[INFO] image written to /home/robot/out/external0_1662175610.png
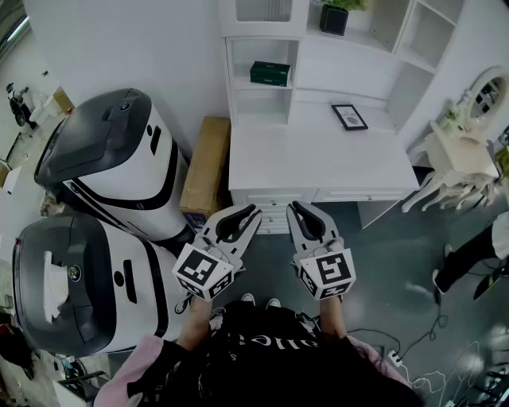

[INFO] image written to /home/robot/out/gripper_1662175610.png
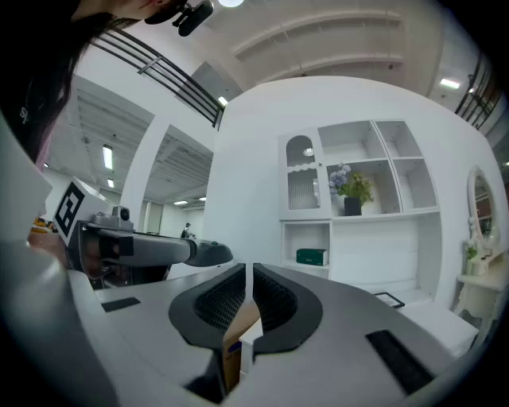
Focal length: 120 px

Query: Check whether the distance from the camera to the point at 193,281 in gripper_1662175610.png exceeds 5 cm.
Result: Yes
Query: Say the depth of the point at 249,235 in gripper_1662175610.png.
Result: 110.7 cm
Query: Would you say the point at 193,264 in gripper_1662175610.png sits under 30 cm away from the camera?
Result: No
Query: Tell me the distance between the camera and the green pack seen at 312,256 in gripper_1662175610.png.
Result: 57.6 cm
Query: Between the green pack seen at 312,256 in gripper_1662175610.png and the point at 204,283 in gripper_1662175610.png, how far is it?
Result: 65.8 cm
